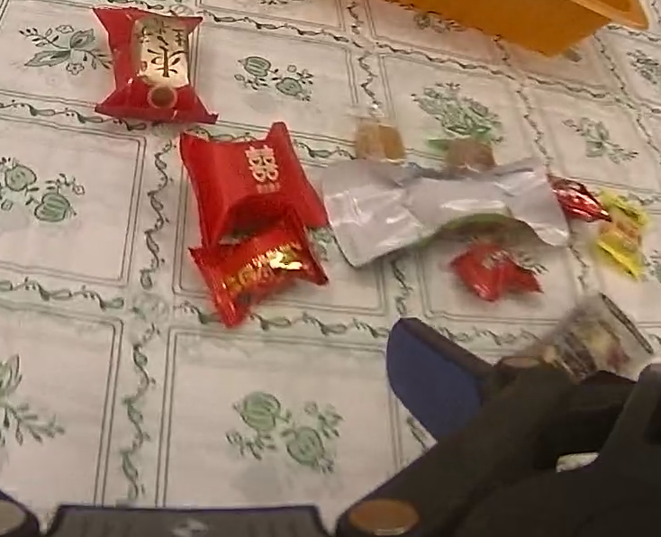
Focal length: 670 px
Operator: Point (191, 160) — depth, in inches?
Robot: 9.5 in.
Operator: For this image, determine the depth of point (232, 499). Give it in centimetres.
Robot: 21.0 cm.
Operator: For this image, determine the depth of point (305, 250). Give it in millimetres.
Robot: 251 mm.
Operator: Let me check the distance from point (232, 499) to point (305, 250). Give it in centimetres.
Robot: 9.5 cm.
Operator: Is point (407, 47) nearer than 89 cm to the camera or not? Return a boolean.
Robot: True
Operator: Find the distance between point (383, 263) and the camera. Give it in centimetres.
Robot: 28.0 cm.
